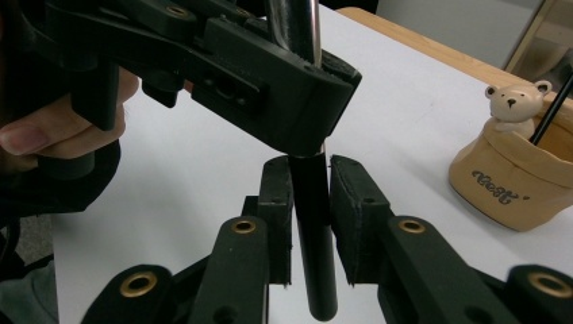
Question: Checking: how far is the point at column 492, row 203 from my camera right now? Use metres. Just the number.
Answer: 0.226

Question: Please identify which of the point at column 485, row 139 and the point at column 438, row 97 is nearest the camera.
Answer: point at column 485, row 139

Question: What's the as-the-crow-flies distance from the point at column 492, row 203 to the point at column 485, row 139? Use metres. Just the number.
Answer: 0.050

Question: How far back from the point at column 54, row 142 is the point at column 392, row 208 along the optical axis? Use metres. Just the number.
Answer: 0.126

